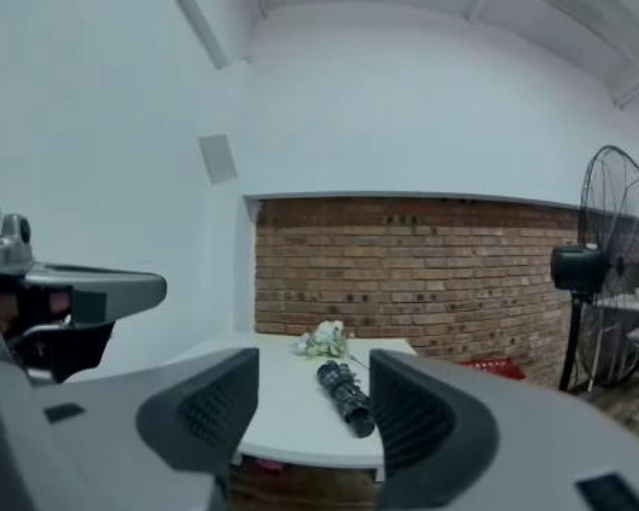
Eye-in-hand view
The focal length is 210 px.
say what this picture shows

A gripper's view of a white table with pale flowers and a dark folded item on it, in front of a brick wall with a black fan off to the right.

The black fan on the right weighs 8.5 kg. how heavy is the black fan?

8.5 kg

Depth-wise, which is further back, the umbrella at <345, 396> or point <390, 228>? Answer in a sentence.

I think point <390, 228>.

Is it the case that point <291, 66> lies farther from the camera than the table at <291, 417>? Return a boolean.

True

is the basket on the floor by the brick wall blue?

No, the basket by the brick wall is red.

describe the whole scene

The gripper's two dark textured fingers are open in the foreground, facing a white table with a bunch of white flowers and a black, bundled-looking object. Behind it is a brick section set into tall white walls. A large black fan stands on the right, with a red basket near the wall.

